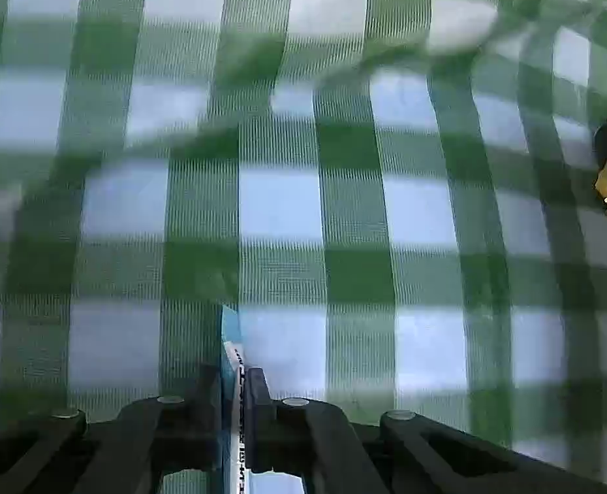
estimated 3D distance, pixel <112, 296> to pixel <456, 443> (cm) = 11.8
far object pixel <412, 185> vs pixel <112, 296> = pixel <412, 185>
sensor-to-pixel <85, 0> distance (cm) = 15.4
depth order pixel <456, 443> vs pixel <264, 202> - farther = pixel <264, 202>
lens-to-pixel <516, 15> distance (cm) = 18.7
distance from camera to pixel <419, 196> (cm) = 19.2
distance from pixel <85, 0> to pixel <264, 202> (cm) = 10.5
